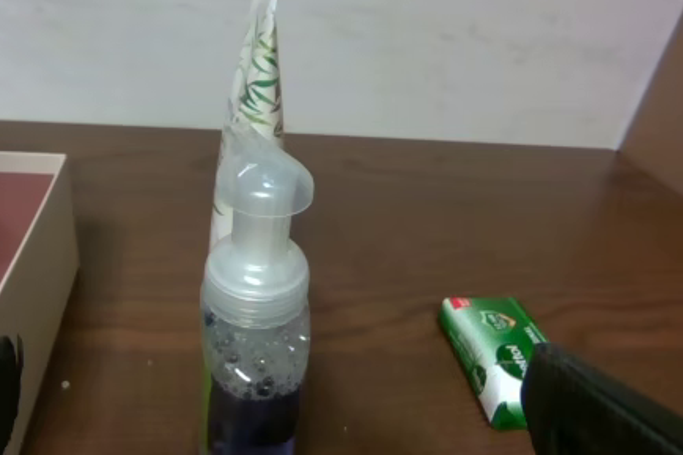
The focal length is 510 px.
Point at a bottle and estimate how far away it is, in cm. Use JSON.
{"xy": [254, 290], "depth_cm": 18.4}
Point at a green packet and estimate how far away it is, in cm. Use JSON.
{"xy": [491, 331], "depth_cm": 31.7}
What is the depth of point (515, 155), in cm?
62.7
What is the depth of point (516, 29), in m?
0.57
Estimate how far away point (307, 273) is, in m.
0.20
